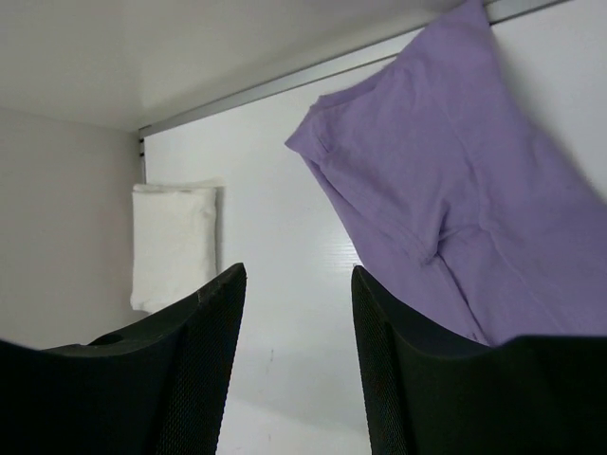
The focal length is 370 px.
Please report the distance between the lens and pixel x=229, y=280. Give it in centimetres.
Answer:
12.5
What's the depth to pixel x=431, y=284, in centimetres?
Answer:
42.8
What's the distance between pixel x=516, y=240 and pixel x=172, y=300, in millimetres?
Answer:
545
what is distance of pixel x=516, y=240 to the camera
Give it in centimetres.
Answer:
37.9
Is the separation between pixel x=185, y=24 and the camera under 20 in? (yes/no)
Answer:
yes
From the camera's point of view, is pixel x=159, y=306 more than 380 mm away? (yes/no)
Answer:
yes
